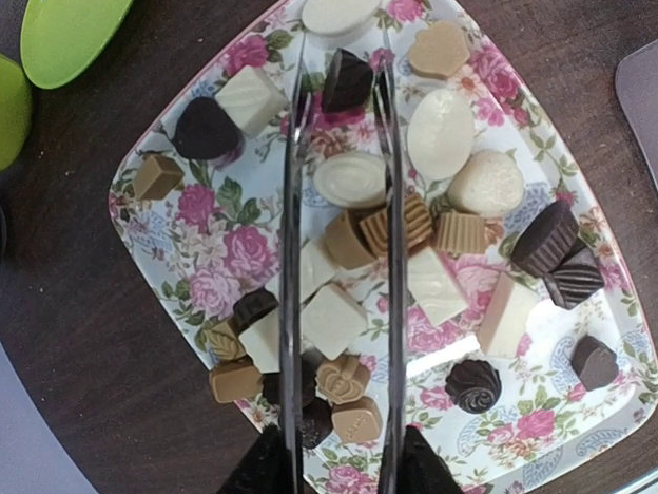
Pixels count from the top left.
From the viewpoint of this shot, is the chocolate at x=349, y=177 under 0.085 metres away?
No.
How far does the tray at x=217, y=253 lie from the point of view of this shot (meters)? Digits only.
0.189
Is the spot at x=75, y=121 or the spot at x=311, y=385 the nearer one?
spot at x=311, y=385
